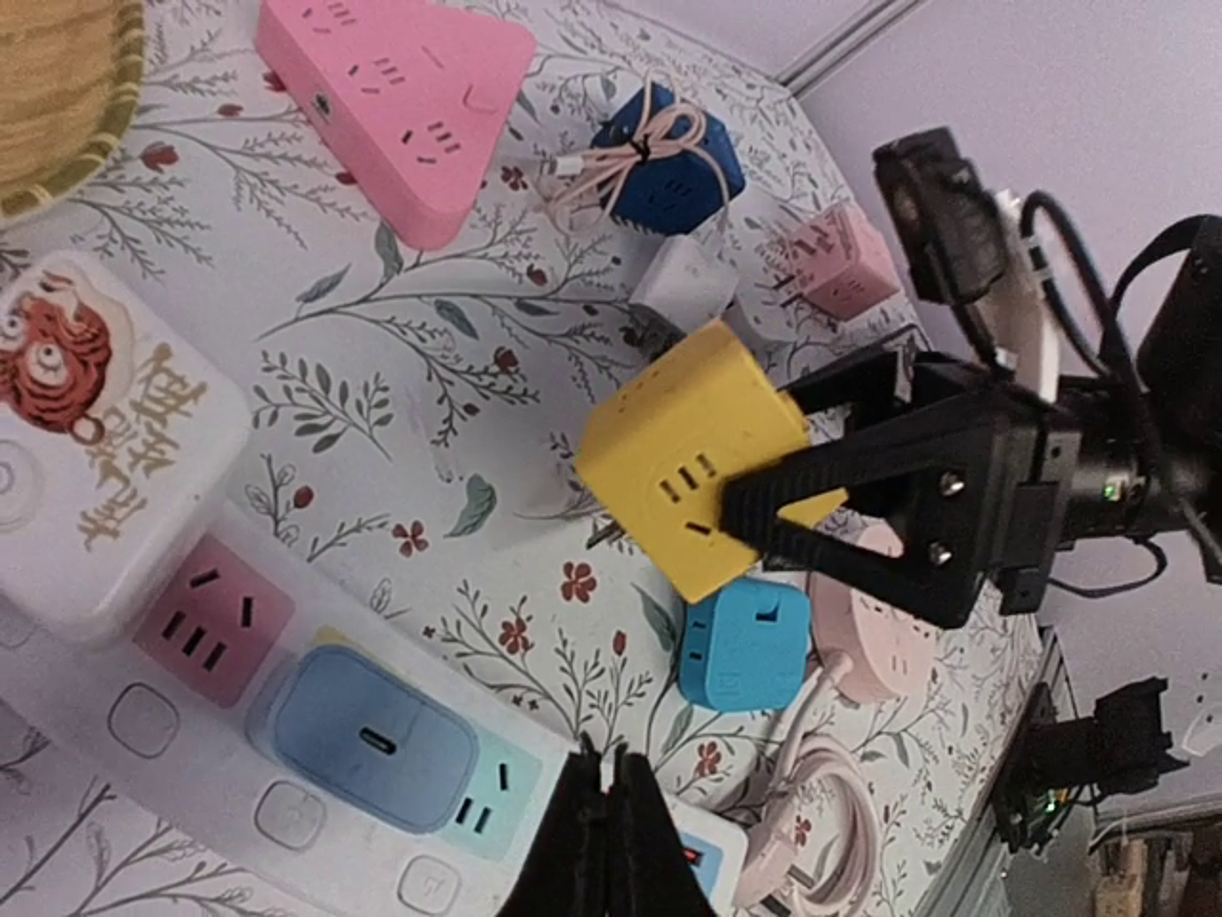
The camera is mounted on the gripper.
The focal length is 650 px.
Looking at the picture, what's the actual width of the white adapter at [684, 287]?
1.6 in.
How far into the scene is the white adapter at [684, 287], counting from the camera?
12.0 in.
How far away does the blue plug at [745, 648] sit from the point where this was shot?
10.1 in.
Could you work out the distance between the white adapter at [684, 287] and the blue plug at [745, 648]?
6.6 in.
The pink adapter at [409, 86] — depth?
9.3 in.
